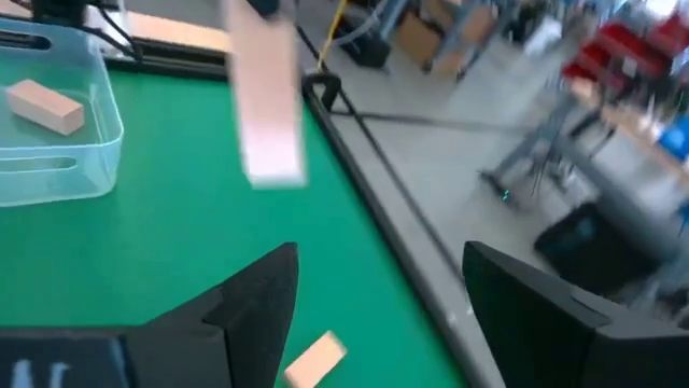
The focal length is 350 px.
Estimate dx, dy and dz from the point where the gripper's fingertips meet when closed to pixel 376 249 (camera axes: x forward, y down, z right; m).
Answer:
(0.378, 0.056, 0.032)

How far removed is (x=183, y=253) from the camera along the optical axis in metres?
0.364

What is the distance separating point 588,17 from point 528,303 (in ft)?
19.643

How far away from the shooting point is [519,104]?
4037 millimetres

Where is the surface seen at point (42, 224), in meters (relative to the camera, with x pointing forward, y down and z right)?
(0.322, 0.027, -0.285)

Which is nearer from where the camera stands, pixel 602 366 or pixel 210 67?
pixel 602 366

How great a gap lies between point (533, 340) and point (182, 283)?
1.124ft

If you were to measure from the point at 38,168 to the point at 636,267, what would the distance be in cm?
232.9

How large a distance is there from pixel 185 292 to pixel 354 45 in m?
2.833

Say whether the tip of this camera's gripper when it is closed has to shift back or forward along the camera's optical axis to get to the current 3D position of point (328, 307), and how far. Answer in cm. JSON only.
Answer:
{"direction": "forward", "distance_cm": 28.7}

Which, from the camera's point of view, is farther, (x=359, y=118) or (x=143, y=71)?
(x=359, y=118)

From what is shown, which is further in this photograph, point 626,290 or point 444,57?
point 444,57

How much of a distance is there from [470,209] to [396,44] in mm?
2133

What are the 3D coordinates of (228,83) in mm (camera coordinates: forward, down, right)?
(587, -191, -199)

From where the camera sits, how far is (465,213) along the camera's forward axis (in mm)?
2123

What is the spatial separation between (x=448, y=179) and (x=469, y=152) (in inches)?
21.62

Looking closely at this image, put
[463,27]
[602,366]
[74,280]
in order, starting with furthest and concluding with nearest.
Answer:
[463,27]
[74,280]
[602,366]

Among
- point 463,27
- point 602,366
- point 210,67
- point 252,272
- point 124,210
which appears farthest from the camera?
point 463,27

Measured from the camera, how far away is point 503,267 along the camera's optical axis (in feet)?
0.274

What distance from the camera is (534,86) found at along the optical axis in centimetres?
483.2

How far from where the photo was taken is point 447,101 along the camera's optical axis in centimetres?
317.7

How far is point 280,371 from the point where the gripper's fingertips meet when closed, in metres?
0.275

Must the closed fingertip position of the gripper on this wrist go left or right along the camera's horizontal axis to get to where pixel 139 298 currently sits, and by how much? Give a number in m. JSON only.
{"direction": "left", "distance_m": 0.202}

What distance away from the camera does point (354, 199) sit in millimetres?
535

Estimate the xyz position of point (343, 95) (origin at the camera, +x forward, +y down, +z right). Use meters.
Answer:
(2.427, -0.703, -0.015)

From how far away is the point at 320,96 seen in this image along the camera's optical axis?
69.0 centimetres

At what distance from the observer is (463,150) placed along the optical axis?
8.815 ft
